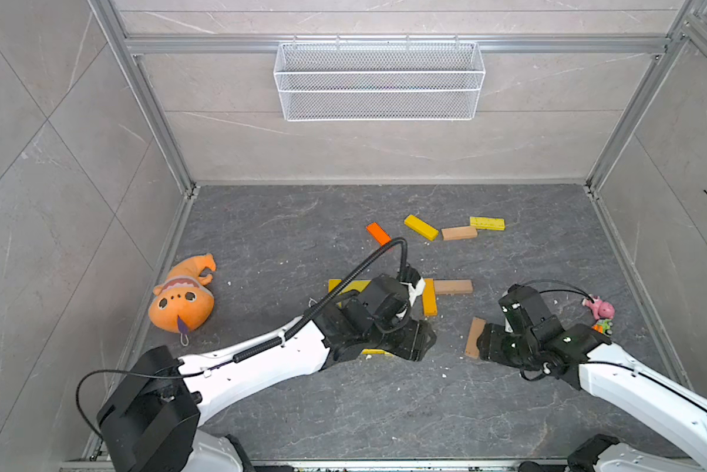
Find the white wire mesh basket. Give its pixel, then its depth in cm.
(423, 89), 95.2 cm
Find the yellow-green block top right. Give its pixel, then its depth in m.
(478, 222), 1.128 m
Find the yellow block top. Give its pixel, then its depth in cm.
(421, 228), 112.0 cm
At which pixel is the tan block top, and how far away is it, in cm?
(451, 233), 111.3 cm
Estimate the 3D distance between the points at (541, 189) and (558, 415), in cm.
62.0
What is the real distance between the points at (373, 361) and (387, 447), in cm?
16.6
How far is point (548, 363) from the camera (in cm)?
61.1
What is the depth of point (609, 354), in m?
0.571
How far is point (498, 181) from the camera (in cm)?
125.9
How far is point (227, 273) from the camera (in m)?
1.045
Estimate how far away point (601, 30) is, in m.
0.934
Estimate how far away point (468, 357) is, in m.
0.903
